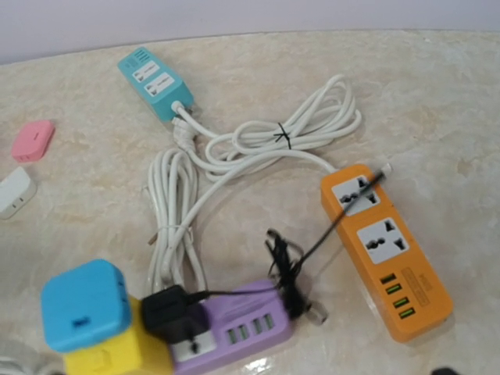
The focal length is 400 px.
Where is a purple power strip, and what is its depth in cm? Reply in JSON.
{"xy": [237, 316], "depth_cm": 31.2}
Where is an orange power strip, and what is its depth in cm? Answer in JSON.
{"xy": [414, 302], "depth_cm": 28.5}
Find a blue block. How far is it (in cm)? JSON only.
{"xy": [86, 305], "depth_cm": 25.3}
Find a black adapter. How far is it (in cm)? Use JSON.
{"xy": [174, 318], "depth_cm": 26.8}
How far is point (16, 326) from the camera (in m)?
0.380
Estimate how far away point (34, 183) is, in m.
0.495
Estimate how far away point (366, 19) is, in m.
0.511
